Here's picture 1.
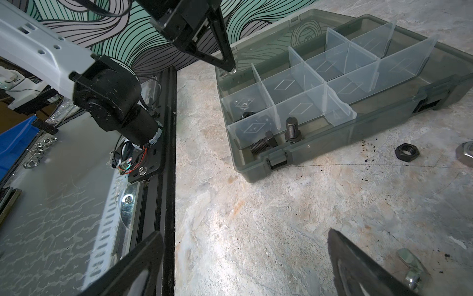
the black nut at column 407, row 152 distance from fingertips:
8.9 in
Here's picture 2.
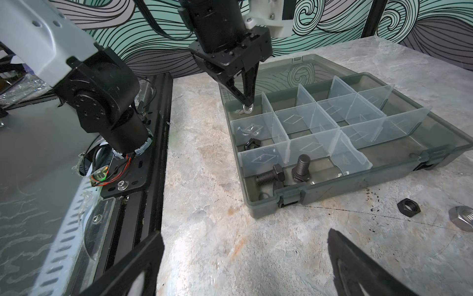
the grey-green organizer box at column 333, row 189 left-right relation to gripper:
Right
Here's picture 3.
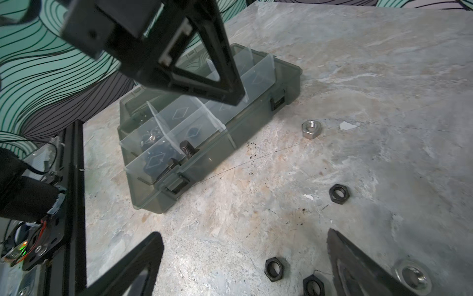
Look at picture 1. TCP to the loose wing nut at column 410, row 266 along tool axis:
0.8 in
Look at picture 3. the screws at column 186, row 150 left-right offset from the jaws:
3.3 in to the left
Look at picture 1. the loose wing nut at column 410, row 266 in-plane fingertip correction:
5.8 in to the right, 2.6 in down
